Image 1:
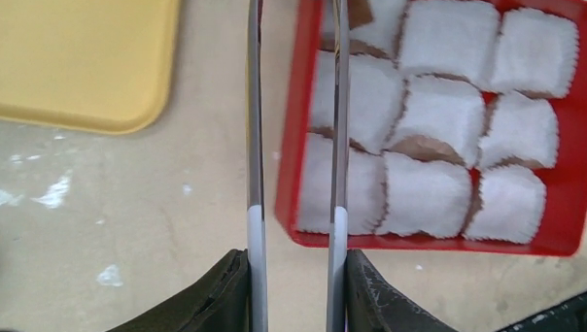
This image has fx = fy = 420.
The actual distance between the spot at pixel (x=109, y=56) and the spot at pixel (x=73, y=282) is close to 16 cm.
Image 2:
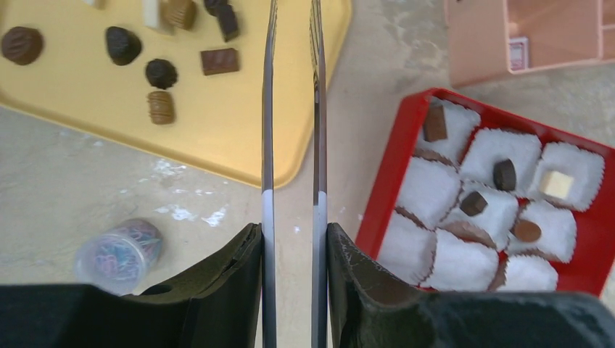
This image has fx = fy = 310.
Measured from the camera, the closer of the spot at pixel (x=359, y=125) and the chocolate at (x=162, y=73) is the chocolate at (x=162, y=73).
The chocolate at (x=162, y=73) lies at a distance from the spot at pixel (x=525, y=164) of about 39 cm.
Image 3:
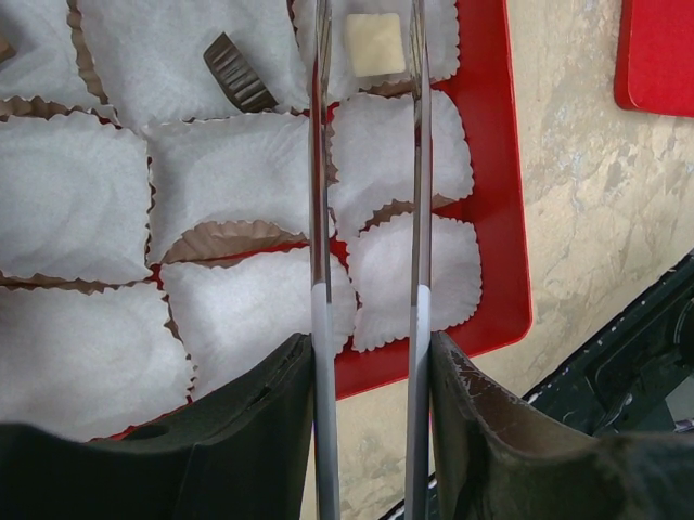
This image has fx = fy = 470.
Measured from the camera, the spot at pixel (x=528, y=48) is 27 cm away.
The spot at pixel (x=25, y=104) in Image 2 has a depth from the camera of 30 cm.
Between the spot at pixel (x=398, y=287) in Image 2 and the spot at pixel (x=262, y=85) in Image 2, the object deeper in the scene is the spot at pixel (x=262, y=85) in Image 2.
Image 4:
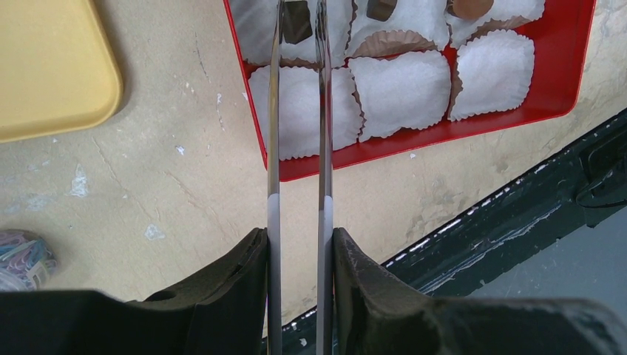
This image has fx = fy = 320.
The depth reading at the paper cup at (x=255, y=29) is 23 cm.
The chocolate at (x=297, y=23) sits 22 cm from the camera.
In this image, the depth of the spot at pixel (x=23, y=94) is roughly 22 cm.
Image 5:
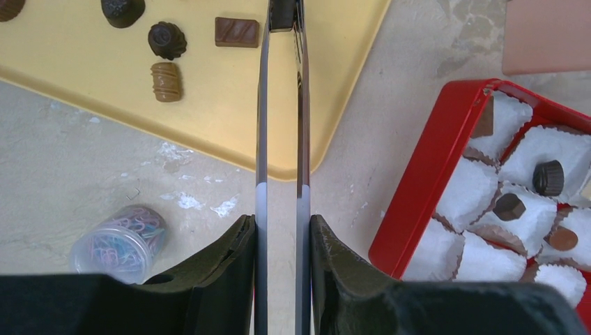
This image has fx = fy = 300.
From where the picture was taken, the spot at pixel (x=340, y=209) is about 30 cm away.
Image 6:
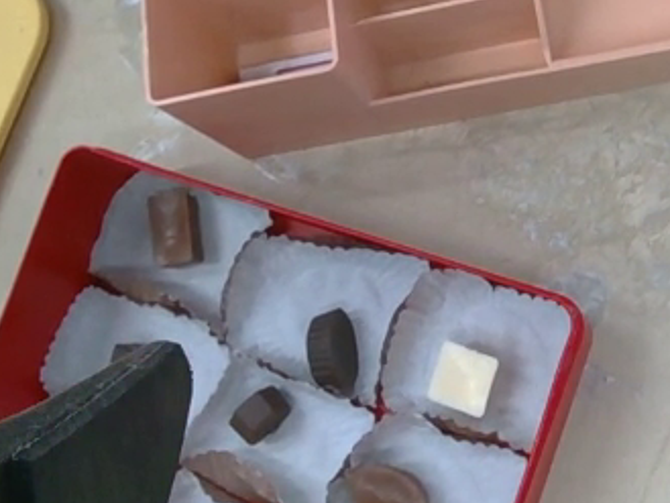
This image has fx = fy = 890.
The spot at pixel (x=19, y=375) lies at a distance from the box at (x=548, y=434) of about 25 cm.
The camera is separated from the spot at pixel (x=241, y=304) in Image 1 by 12 cm.
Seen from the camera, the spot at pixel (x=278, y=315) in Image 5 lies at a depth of 32 cm.
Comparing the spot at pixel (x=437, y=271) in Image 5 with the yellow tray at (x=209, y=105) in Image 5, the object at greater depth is the spot at pixel (x=437, y=271) in Image 5.
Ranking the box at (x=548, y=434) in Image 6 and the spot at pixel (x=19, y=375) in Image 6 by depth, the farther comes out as the spot at pixel (x=19, y=375) in Image 6.
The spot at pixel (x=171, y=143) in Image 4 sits 26 cm from the camera.
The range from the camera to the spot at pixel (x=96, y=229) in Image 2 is 32 cm.
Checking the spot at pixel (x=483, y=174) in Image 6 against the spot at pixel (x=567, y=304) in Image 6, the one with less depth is the spot at pixel (x=567, y=304) in Image 6.
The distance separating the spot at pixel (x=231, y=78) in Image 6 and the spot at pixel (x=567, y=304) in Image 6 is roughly 21 cm.
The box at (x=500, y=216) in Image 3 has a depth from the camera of 23 cm.
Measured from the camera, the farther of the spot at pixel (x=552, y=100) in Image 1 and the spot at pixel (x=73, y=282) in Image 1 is the spot at pixel (x=552, y=100) in Image 1.
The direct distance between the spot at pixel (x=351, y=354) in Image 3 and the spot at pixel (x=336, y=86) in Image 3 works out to 14 cm.
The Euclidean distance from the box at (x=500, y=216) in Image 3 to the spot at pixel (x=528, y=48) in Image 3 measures 11 cm.
